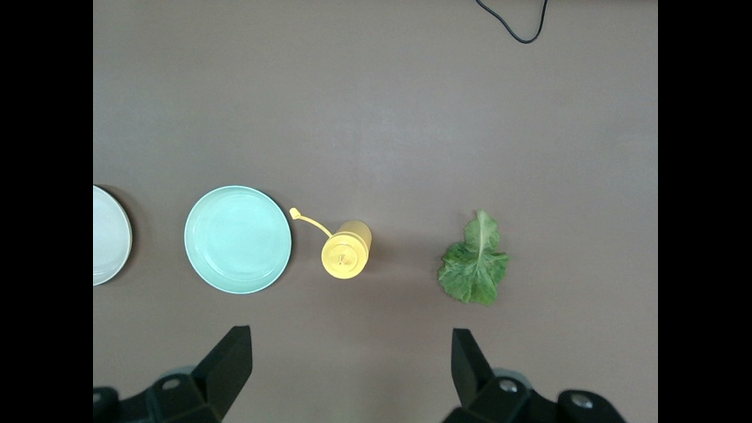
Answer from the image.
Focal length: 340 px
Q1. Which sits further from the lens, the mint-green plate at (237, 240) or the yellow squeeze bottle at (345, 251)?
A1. the mint-green plate

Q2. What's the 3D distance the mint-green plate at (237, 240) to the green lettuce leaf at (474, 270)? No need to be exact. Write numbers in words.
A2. forty-four centimetres

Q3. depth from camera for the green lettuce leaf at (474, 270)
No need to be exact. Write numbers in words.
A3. sixty centimetres

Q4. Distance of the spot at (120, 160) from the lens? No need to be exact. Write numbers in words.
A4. sixty-four centimetres

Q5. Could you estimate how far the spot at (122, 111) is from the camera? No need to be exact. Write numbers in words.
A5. sixty-three centimetres

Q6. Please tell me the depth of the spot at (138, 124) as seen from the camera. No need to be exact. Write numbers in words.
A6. sixty-three centimetres

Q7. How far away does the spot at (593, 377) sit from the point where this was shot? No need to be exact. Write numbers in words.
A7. sixty-three centimetres

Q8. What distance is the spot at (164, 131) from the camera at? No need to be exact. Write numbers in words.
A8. sixty-three centimetres

